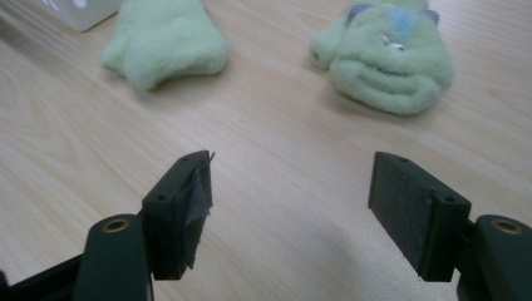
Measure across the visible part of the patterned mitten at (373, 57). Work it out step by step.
Actual size ≈ 8.2 cm
Edges: (311, 57), (449, 57)
Size in pixels = 449 − 311 = 138 px
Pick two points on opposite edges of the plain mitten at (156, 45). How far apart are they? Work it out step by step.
Actual size ≈ 8.8 cm
Edges: (106, 45), (227, 45)
Size in pixels = 227 − 106 = 121 px
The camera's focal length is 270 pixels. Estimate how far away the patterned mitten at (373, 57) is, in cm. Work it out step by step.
Distance from the camera = focal length × actual size / size in pixels = 270 × 8.2 / 138 = 16.0 cm
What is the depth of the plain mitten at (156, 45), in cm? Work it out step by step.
Distance from the camera = focal length × actual size / size in pixels = 270 × 8.8 / 121 = 19.6 cm
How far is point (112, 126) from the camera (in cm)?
17.2
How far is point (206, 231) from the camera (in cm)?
13.4
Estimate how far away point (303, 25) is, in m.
0.214
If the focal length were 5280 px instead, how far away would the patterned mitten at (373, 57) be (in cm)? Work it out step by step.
Distance from the camera = focal length × actual size / size in pixels = 5280 × 8.2 / 138 = 313.7 cm
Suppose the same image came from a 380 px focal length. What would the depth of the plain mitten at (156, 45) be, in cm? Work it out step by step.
Distance from the camera = focal length × actual size / size in pixels = 380 × 8.8 / 121 = 27.6 cm
